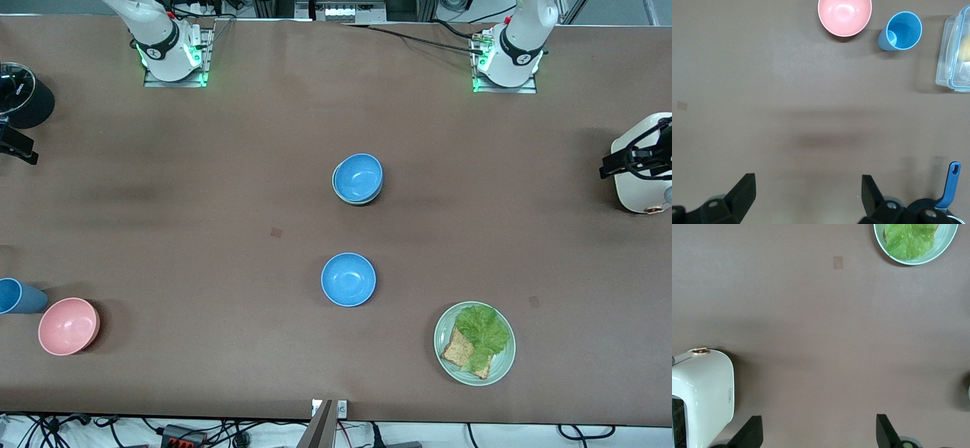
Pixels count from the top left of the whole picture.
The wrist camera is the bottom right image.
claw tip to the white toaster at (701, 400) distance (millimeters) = 369
